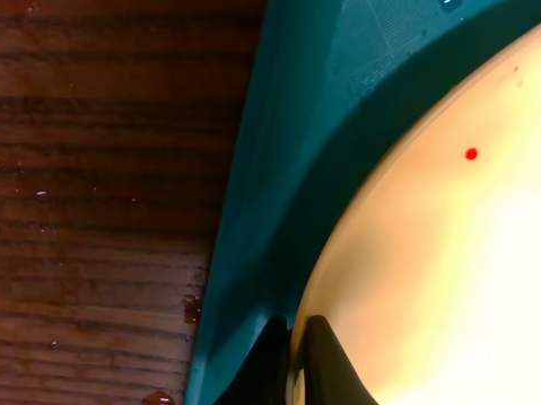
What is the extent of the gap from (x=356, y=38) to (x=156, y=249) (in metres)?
0.07

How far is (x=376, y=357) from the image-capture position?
108 mm

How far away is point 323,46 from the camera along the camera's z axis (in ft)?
0.25

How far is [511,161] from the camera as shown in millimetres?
86

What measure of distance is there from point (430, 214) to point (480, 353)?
0.05 metres

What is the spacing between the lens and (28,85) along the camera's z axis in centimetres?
8.1

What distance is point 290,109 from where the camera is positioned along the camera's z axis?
0.271 ft

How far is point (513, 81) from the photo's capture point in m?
0.08

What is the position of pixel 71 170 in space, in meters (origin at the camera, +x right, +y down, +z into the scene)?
(-0.046, -0.007, 0.088)

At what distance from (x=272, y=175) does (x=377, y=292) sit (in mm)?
44

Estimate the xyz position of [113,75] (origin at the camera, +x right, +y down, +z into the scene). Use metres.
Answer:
(-0.033, -0.027, 0.080)

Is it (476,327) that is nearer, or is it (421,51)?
(421,51)

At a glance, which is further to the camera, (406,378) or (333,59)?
(406,378)

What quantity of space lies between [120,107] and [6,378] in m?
0.09

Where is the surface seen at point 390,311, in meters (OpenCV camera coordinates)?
(0.034, 0.031, 0.102)

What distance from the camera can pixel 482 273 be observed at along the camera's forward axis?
9.8 cm

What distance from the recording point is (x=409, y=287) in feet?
0.33

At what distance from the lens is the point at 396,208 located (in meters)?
0.09

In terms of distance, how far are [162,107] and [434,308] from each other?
0.09 m

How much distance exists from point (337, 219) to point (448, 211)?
29 mm
